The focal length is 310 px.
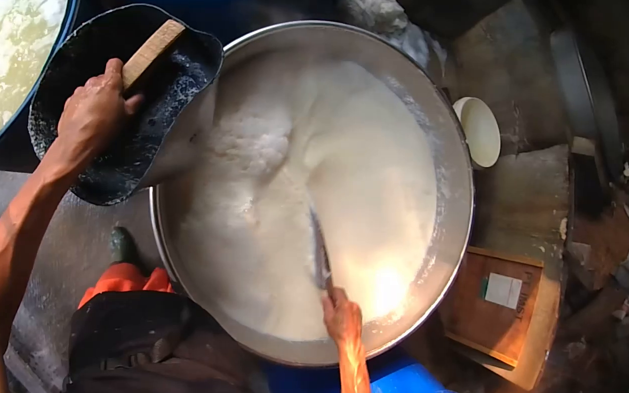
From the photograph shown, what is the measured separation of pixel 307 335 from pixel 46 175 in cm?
69.1

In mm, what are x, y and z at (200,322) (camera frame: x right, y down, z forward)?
(-180, 206, 440)

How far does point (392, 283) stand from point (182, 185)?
0.632m

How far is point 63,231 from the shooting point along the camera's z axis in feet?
3.467

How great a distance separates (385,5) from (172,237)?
1.501 metres

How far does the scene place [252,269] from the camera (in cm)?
69.0

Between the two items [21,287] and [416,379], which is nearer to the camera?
[21,287]

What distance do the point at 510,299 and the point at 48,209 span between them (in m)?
1.777

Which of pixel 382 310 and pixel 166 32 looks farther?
pixel 382 310

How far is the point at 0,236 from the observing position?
18.1 centimetres

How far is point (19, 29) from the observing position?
1.052ft

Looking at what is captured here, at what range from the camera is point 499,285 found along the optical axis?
1378 mm

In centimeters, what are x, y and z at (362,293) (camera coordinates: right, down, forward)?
(14.1, 26.4, 81.9)

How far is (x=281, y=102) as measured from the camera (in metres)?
0.721

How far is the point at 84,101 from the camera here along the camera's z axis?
0.270 meters

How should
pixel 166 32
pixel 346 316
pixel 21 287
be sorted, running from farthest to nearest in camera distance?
pixel 346 316 > pixel 166 32 > pixel 21 287

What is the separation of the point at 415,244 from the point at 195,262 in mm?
630

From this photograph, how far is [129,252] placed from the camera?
1149mm

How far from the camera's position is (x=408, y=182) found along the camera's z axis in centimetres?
88.4

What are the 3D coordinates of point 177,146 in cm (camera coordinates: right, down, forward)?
(-18.6, -7.2, 38.6)

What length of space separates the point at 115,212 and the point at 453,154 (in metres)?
1.335

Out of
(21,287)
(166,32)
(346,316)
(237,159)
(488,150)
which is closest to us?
(21,287)

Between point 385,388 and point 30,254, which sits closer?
point 30,254
